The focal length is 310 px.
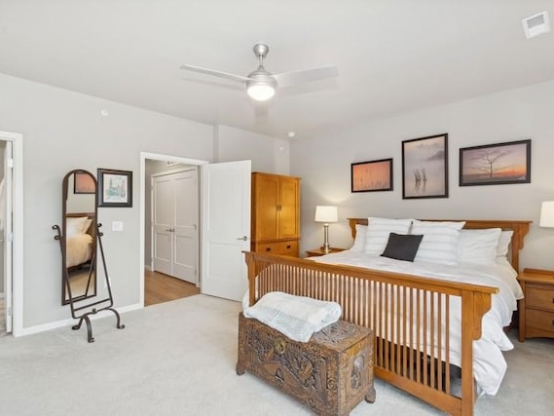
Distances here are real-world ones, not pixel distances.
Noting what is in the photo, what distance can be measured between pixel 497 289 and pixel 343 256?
191cm

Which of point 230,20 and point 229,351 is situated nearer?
point 230,20

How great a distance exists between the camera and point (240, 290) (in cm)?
422

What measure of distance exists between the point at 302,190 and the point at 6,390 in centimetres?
438

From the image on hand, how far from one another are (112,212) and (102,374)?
196cm

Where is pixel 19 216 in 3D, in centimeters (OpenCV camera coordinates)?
(-256, 9, 311)

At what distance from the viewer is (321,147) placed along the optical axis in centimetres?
522

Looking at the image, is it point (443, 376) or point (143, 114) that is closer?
point (443, 376)

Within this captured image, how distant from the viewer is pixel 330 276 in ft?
7.88

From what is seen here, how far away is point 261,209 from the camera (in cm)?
449

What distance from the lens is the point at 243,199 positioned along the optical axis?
13.9 ft

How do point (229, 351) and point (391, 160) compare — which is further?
point (391, 160)

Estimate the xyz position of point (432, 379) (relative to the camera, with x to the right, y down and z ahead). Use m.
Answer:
(0.97, 1.06, 1.89)

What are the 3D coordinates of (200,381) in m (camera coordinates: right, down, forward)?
(-0.57, 1.29, 2.30)

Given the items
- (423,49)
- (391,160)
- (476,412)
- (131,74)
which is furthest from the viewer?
(391,160)

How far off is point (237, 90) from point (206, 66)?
23.7 inches

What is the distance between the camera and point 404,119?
420cm

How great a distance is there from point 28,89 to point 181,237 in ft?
10.00

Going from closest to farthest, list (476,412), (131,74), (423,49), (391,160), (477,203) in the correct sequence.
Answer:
(476,412) → (423,49) → (131,74) → (477,203) → (391,160)

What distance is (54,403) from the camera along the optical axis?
2.05 metres

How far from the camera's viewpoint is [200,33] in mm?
2286

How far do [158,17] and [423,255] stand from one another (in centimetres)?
316

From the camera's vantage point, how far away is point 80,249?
11.2 feet
